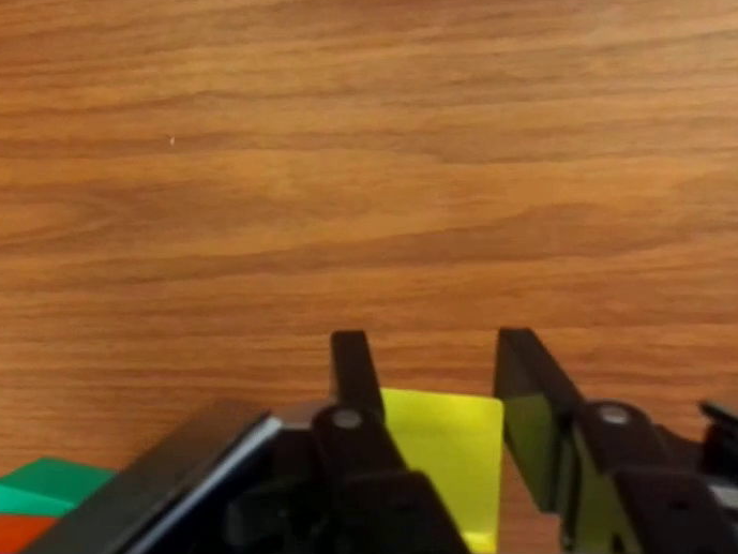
Can you tell how far the spot at <219, 76> is from the camera?
[A] 97 mm
[B] 58 mm
[C] 265 mm
[D] 160 mm
Answer: [C] 265 mm
Estimate the real-world distance between the spot at <89, 517> and the spot at <129, 211>.
[A] 191 mm
[B] 373 mm
[C] 98 mm
[D] 50 mm
Answer: [A] 191 mm
Please compute the straight-line distance between the spot at <366, 226> and the spot at <608, 56>.
[A] 403 mm
[B] 88 mm
[C] 188 mm
Answer: [B] 88 mm
Distance from camera to the spot at <531, 93>: does it exceed 400 mm?
[A] No
[B] Yes
Answer: [A] No
Could you estimate how far the spot at <608, 56> is from the camera?
[A] 52 mm
[B] 86 mm
[C] 239 mm
[D] 144 mm
Answer: [C] 239 mm
Between the spot at <33, 178> and the spot at <219, 76>, what's the distance?
[A] 81 mm
[B] 57 mm
Answer: [A] 81 mm
Please tell me the depth of the spot at <89, 517> as seen from the camera.
[A] 198 mm
[B] 98 mm
Answer: [B] 98 mm
